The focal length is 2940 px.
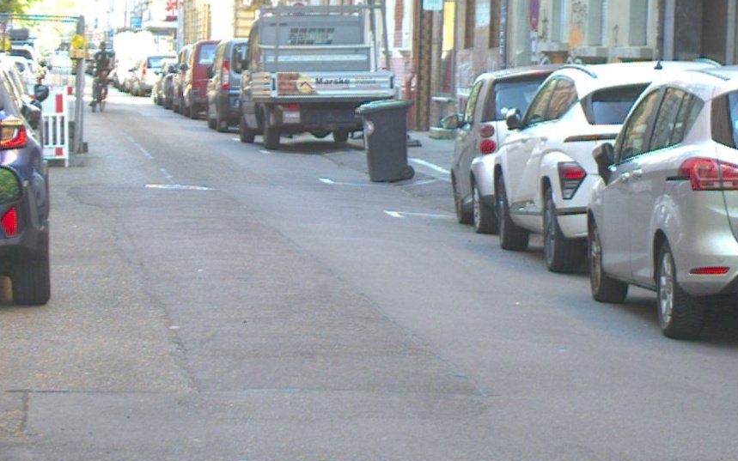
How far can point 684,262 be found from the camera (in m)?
17.7

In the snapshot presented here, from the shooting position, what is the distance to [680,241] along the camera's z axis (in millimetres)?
17481

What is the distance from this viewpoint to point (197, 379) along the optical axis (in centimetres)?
1423

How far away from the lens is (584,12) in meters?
44.2

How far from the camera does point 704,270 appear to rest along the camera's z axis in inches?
667

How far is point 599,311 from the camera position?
19.0 meters

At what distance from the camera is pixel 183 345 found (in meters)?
15.7

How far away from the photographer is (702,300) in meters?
17.1

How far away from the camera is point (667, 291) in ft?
57.2
